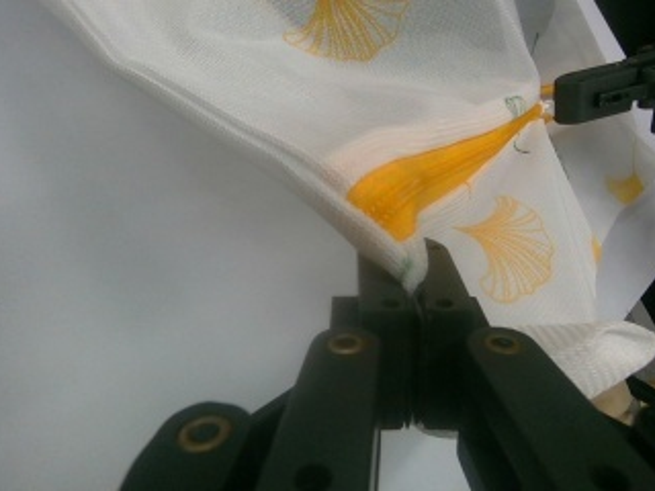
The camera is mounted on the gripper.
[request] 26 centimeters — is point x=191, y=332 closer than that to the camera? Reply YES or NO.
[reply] YES
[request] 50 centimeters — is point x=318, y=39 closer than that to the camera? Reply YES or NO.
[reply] YES
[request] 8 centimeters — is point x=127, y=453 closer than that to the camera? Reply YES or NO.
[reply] NO
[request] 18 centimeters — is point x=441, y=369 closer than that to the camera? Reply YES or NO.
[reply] YES
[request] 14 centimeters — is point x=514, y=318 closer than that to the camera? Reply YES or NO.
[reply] NO
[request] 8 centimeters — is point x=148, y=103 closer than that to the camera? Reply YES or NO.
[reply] NO
